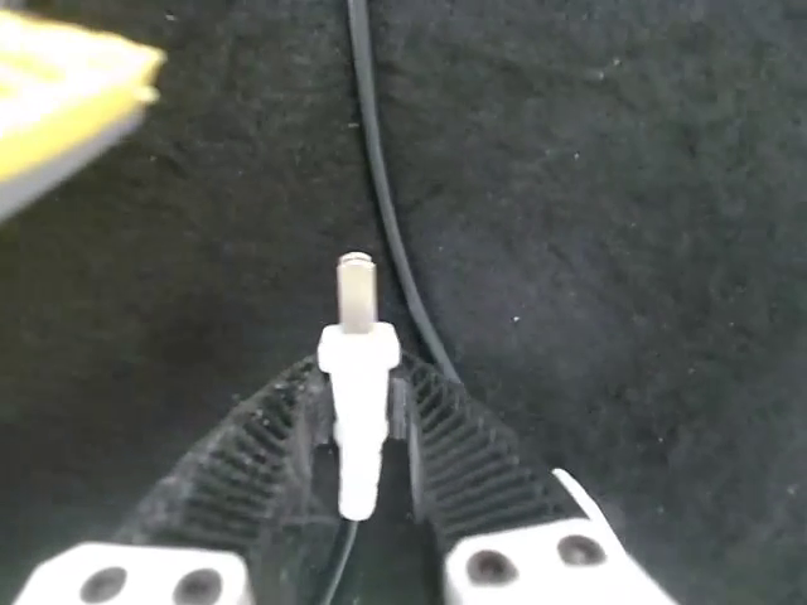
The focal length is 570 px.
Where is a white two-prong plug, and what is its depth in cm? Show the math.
Pixel: (356, 417)
Edge pixels: (359, 252), (359, 521)
Span in pixels = 521 - 252 = 269 px
Real span ≈ 5.5 cm
Depth = focal length * real span / span in pixels = 570 * 5.5 / 269 = 11.7 cm
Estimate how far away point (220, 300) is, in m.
0.119
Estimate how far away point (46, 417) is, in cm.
12.0
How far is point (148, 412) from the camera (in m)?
0.122
